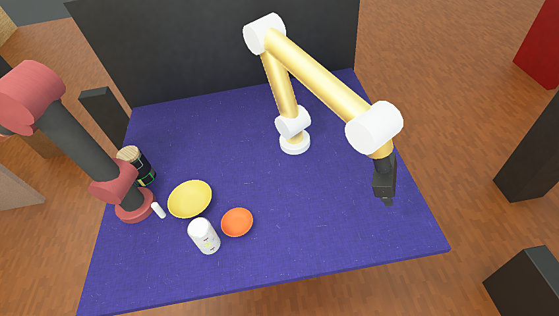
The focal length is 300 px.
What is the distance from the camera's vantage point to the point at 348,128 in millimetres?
699

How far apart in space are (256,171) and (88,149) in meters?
0.531

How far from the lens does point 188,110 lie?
1.390 metres

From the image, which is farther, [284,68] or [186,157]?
[186,157]

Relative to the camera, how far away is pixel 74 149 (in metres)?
0.782

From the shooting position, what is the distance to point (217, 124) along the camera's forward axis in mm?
1305

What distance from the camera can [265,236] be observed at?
0.939 m

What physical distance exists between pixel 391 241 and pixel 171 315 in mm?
1354

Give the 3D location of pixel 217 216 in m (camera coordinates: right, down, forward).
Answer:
(-0.210, 0.198, 1.005)

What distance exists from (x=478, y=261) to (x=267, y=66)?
62.67 inches

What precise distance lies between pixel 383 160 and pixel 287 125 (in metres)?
0.389

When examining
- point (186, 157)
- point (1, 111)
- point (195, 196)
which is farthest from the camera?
point (186, 157)

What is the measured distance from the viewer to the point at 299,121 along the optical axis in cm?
105.1

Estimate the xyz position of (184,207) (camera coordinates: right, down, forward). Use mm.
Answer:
(-331, 173, 1040)

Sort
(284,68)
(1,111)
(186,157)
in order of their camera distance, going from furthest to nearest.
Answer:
1. (186,157)
2. (284,68)
3. (1,111)

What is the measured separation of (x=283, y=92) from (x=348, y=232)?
0.493 metres

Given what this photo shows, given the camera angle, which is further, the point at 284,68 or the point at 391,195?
the point at 284,68

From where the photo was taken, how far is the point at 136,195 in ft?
3.263

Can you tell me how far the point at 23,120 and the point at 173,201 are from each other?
0.484m

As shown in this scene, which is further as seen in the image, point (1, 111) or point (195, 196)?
point (195, 196)

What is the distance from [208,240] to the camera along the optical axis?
863mm

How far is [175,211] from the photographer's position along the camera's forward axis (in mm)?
1014

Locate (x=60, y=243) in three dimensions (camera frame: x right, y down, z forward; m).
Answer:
(-1.478, 0.582, 2.022)
